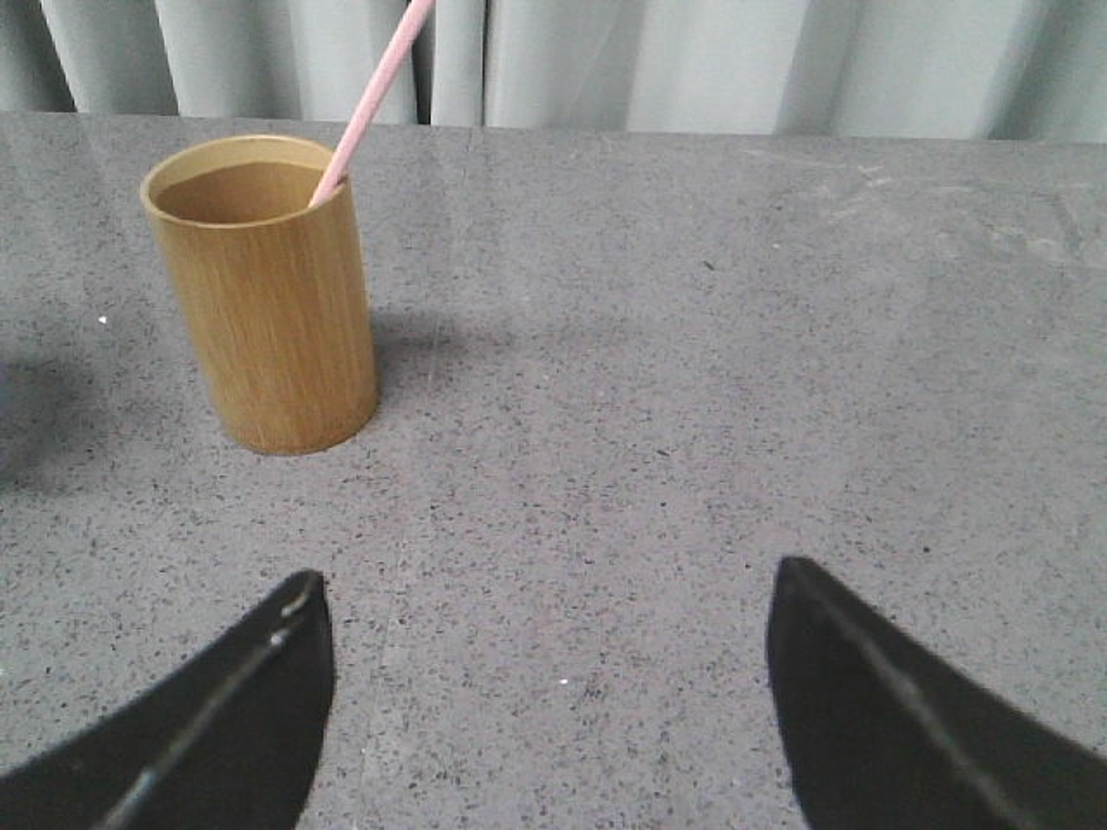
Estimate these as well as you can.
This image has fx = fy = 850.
<question>will need to grip the tall tan bamboo cylinder, how wide is it</question>
<answer>Maybe 7.7 centimetres.</answer>
<question>Give an estimate of the overall length of the tall tan bamboo cylinder.</question>
<answer>Looks like 14.6 centimetres.</answer>
